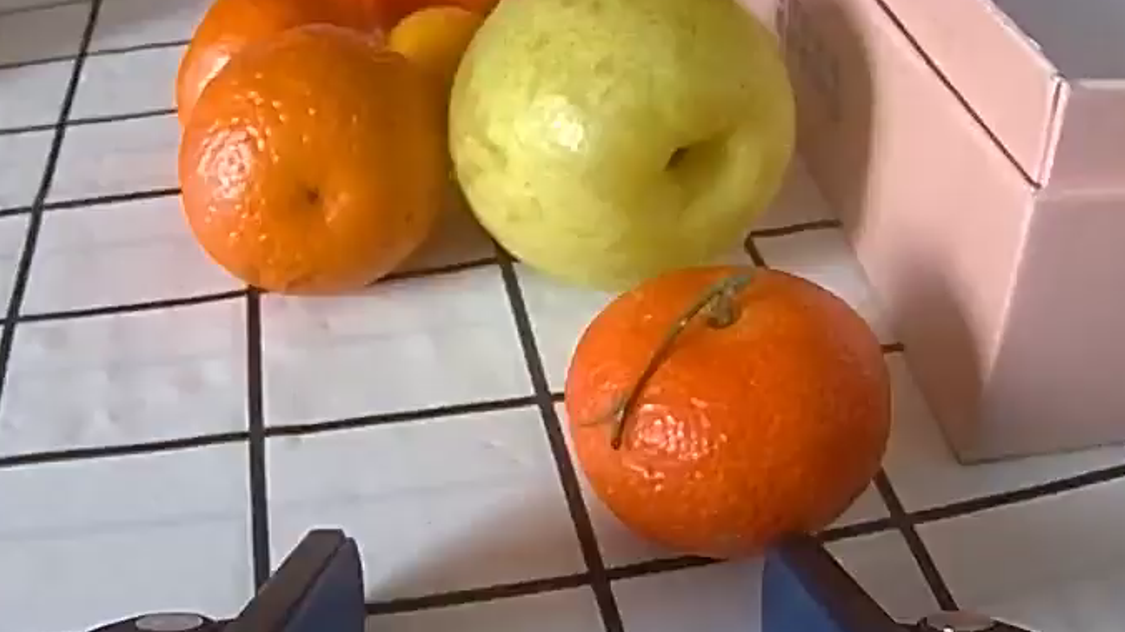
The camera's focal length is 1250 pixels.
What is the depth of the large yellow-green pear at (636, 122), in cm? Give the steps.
Real span ≈ 5.8 cm
Edges: (448, 122), (796, 122)
Apparent span = 796 - 448 = 348 px
Depth = focal length × real span / apparent span = 1250 × 5.8 / 348 = 20.8 cm
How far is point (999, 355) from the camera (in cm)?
17.7
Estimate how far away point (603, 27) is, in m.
0.195
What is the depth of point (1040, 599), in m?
0.168
